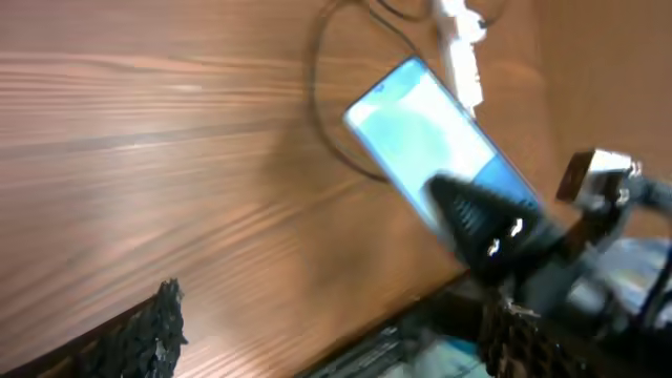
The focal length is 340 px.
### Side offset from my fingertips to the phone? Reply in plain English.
6.6cm to the right, approximately.

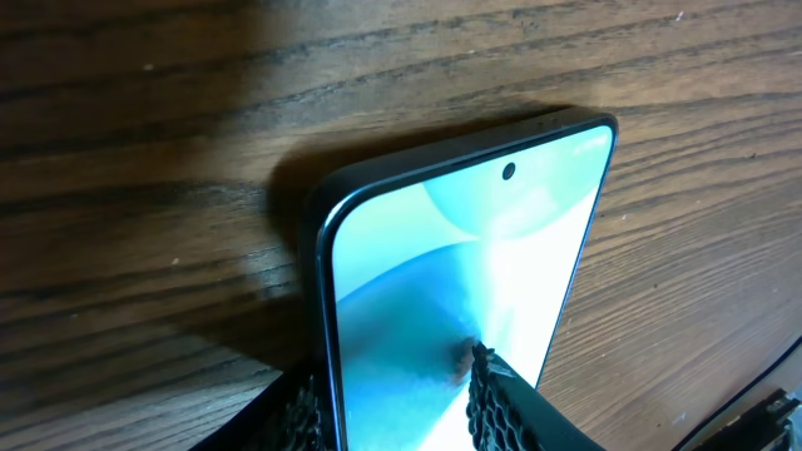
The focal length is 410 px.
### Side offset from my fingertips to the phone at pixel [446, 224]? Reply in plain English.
0.9cm to the right, approximately.

